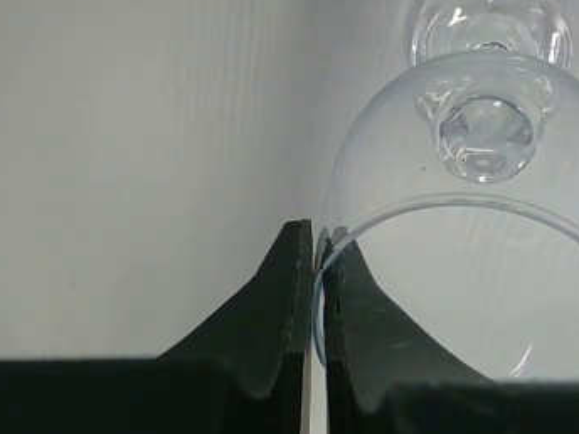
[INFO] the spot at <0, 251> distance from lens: 39.2 centimeters.
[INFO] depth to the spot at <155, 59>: 32.3 centimeters.
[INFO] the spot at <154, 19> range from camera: 31.4 centimeters.
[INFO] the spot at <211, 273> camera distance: 37.1 centimeters.
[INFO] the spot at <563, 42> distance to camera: 28.4 centimeters.
